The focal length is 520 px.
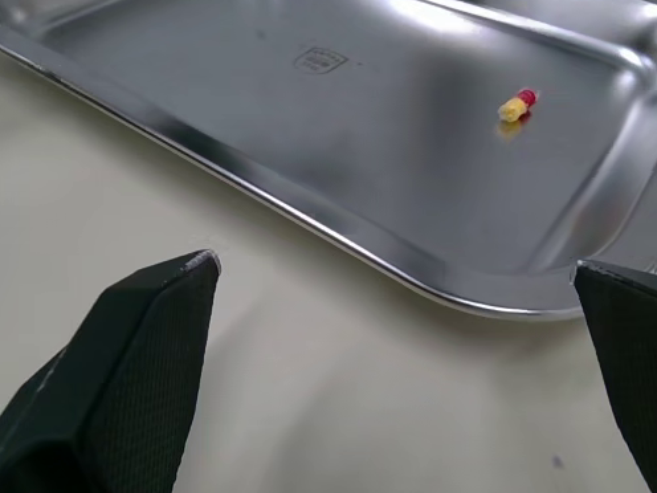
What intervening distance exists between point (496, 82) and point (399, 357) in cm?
14.4

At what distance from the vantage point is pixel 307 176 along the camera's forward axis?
0.182 meters

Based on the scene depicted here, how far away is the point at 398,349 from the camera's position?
5.36 inches

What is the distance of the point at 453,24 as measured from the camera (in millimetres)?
258

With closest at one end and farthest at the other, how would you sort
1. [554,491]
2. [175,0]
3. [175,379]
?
1. [175,379]
2. [554,491]
3. [175,0]

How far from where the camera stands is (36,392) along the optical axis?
6.1cm

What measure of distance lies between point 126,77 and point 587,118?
7.71 inches

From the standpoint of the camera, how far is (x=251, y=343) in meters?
0.140

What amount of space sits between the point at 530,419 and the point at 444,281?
3.9 centimetres

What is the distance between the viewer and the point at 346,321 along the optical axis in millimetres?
143

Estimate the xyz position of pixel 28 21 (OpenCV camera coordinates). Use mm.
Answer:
(-142, -107, 251)

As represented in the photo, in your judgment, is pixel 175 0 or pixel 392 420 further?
pixel 175 0

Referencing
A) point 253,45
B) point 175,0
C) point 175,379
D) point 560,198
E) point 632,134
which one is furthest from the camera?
point 175,0

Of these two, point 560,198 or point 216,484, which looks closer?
point 216,484

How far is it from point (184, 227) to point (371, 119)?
0.279 feet

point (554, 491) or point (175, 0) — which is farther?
point (175, 0)

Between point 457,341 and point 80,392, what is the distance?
99 millimetres

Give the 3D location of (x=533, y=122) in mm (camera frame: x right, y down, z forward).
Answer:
(82, -50, 202)

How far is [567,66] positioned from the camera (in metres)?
0.229

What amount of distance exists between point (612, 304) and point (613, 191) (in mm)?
101

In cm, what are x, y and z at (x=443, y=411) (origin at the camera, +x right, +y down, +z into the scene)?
(2.8, 4.0, 12.4)

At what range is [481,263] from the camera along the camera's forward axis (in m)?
0.154

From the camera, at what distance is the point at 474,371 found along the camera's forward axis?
0.131m
